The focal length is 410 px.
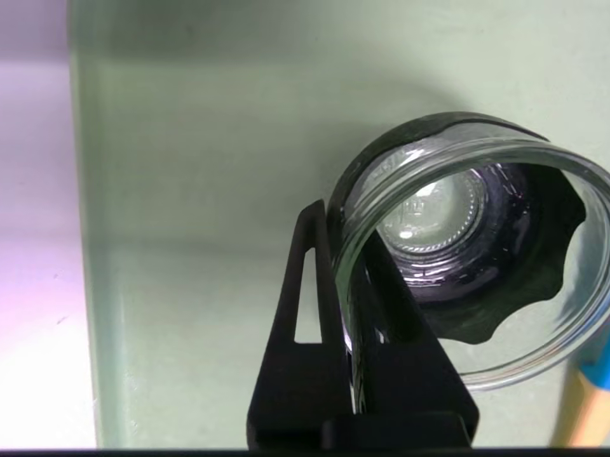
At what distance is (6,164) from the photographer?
16.4 centimetres

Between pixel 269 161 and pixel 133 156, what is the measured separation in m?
0.054

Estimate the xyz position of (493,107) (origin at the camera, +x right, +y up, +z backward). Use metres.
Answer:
(0.069, 0.045, -0.151)

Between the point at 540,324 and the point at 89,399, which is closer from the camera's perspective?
the point at 540,324

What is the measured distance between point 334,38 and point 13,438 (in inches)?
9.06

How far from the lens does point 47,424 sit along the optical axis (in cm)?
18.9

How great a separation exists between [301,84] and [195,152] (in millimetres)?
48

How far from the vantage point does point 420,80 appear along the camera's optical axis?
0.493 feet

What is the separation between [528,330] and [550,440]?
82 millimetres

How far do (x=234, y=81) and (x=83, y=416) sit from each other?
0.543ft

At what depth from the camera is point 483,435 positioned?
0.587 feet

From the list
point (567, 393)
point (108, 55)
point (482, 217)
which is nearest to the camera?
point (482, 217)

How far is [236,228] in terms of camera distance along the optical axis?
16.4 cm

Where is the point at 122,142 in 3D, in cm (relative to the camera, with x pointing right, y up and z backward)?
(-7.1, 3.4, -15.9)

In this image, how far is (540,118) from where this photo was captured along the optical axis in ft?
0.497

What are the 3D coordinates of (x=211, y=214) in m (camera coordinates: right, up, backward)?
(-0.037, 0.006, -0.164)

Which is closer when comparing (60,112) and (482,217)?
(482,217)

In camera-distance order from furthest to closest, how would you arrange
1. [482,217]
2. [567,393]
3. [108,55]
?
[567,393] → [108,55] → [482,217]

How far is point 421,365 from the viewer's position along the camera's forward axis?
0.209 feet

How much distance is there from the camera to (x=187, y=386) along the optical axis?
180 millimetres

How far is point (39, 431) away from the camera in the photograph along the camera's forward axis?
0.623 feet

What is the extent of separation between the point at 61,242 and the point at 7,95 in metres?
0.062
